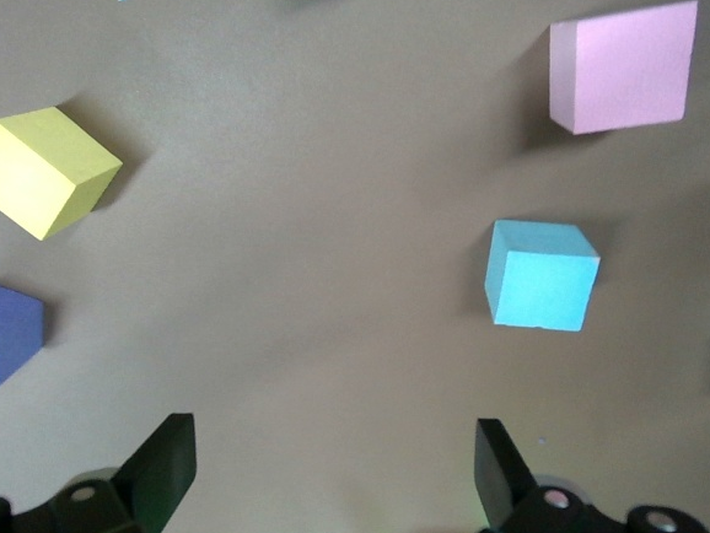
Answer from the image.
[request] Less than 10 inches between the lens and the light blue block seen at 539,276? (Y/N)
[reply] N
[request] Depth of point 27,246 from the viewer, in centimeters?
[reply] Approximately 42.8 centimeters.
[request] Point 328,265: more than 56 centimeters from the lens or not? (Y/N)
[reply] N
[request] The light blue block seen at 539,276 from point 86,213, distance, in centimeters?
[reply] Close to 36.0 centimeters.
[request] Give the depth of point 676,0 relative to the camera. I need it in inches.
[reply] Point 676,0 sits about 11.4 inches away.
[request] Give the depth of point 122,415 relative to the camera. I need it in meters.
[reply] It's roughly 0.513 meters from the lens.
